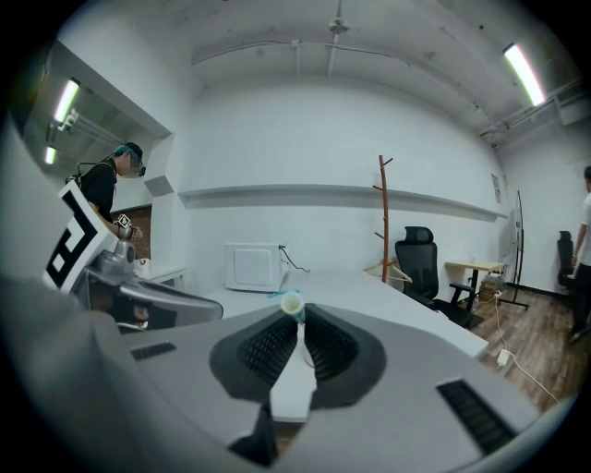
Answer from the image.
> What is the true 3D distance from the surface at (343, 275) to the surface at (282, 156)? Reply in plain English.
113.6 centimeters
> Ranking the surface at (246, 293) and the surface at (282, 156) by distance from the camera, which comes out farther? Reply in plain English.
the surface at (282, 156)
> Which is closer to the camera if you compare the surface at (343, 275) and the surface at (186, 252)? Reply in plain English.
Going with the surface at (343, 275).
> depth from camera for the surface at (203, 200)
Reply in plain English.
Depth: 129.7 centimeters.
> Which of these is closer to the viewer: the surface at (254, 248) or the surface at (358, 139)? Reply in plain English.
The surface at (254, 248) is in front.
